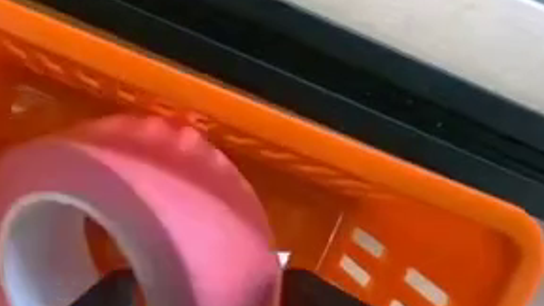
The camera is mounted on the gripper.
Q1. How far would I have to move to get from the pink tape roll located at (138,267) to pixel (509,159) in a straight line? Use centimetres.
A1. Close to 8.2 centimetres.

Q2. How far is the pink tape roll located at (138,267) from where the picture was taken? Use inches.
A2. Close to 4.1 inches.

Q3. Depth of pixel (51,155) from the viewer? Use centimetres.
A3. Roughly 10.7 centimetres from the viewpoint.

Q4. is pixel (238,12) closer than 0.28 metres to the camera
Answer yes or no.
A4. Yes

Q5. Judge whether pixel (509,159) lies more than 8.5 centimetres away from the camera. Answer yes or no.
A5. Yes

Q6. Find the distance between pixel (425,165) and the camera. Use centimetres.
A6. 13.6 centimetres from the camera.

